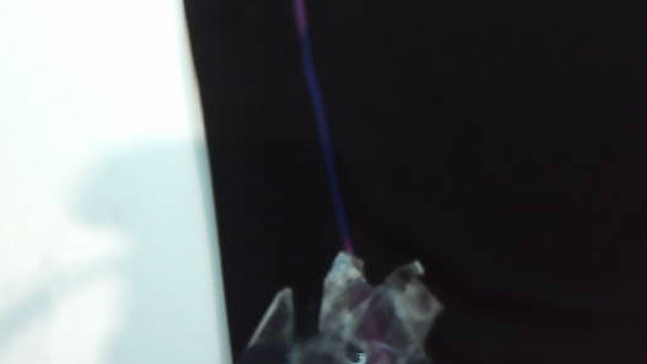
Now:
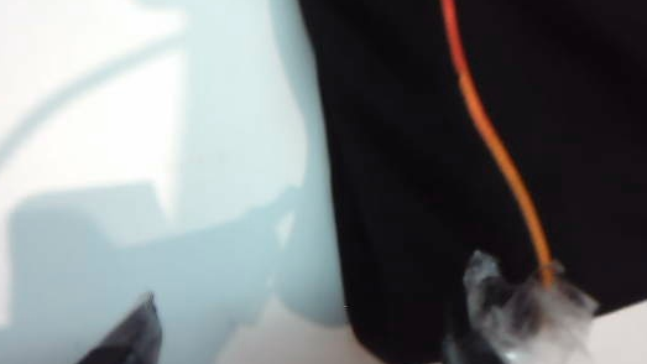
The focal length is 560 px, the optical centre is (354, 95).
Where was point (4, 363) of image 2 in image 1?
out of view
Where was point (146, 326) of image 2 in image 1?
on the gripper
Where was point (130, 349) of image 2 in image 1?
on the gripper
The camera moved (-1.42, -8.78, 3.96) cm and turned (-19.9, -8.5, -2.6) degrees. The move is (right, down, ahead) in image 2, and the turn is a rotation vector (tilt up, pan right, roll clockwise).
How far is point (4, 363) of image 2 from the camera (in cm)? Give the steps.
Match in image 1: out of view, so can't triangulate
Estimated depth ≈ 12.9 cm
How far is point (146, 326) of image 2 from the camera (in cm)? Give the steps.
Match in image 1: it moves with the camera, so can't triangulate
Estimated depth ≈ 8.8 cm
